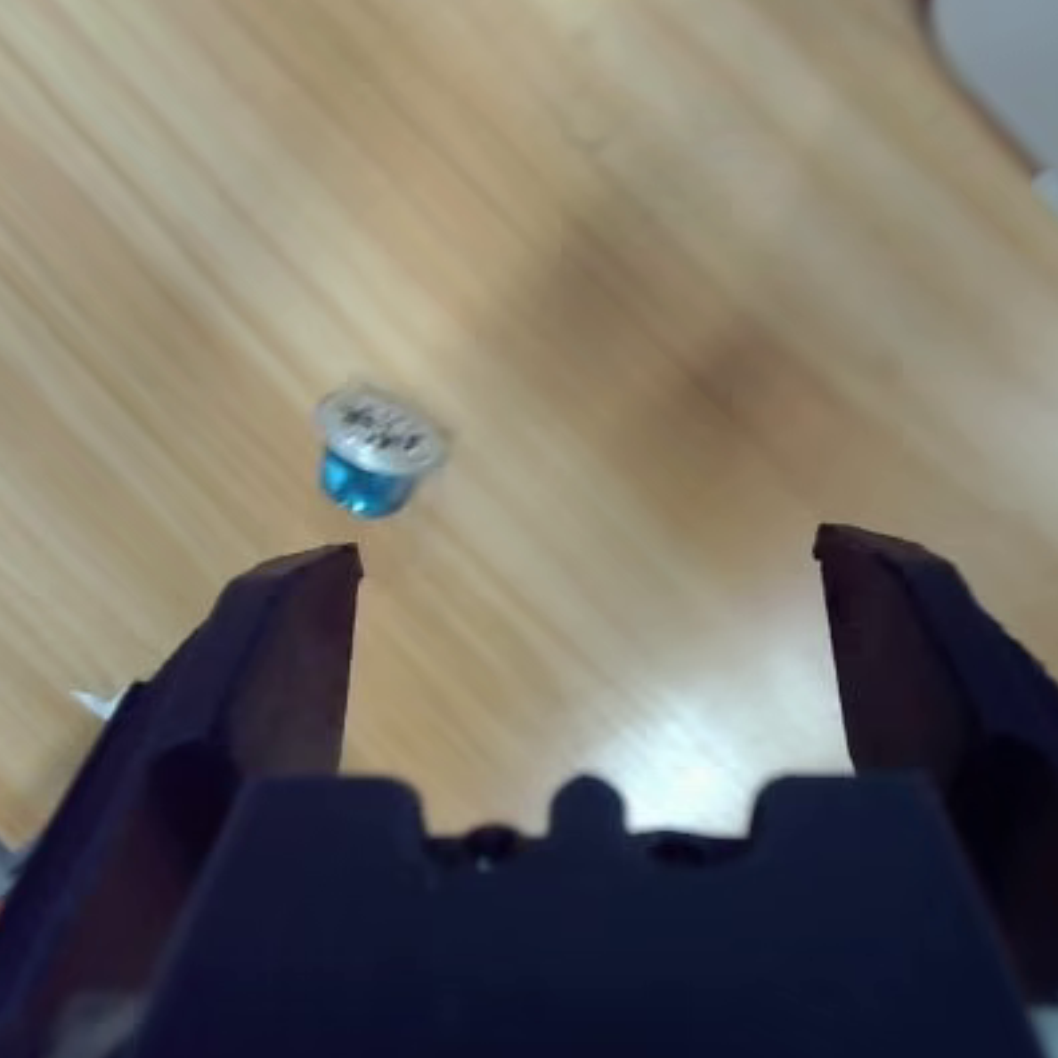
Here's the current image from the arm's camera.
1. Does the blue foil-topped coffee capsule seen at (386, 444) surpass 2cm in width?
Yep
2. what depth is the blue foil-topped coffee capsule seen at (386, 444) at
Roughly 0.218m.
